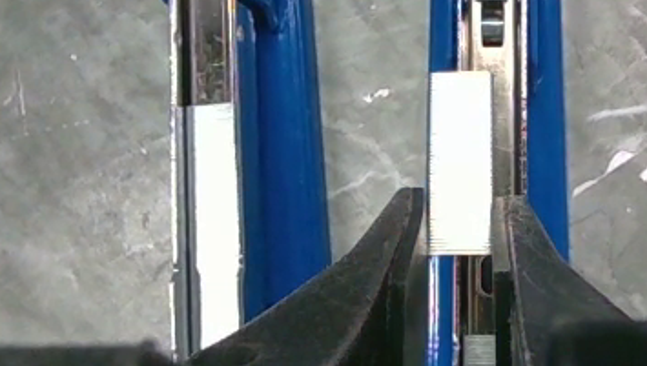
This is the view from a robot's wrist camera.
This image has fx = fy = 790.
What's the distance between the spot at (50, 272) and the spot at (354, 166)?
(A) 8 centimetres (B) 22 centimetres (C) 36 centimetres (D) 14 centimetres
(A)

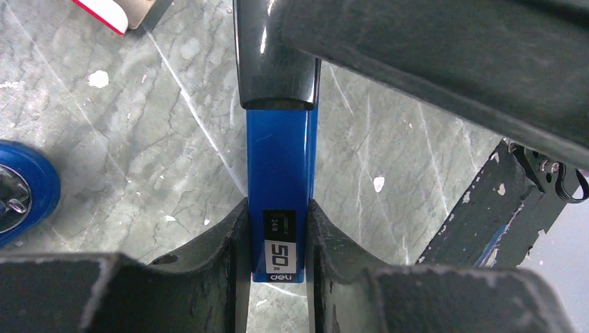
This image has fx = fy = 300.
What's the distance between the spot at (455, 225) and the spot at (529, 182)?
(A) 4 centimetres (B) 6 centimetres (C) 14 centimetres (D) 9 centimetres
(D)

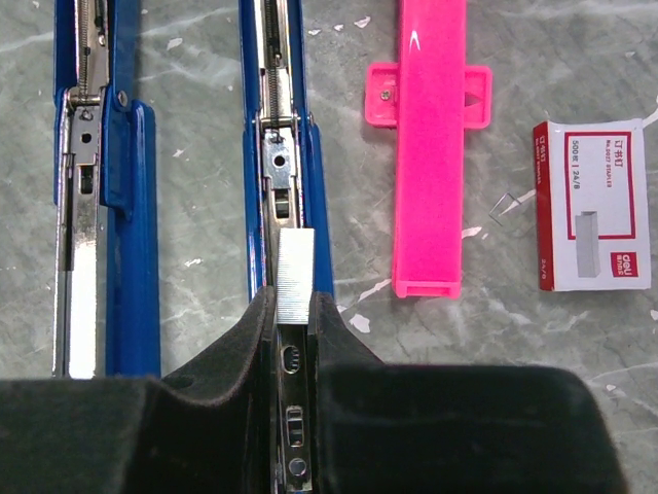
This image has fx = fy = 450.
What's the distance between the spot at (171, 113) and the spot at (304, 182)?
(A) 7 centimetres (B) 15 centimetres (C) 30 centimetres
(A)

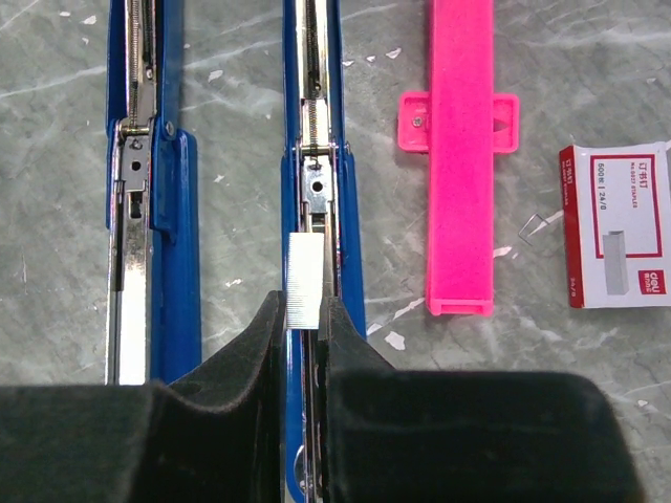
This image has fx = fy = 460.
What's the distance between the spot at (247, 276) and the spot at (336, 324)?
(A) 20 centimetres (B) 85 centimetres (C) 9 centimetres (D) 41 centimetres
(C)

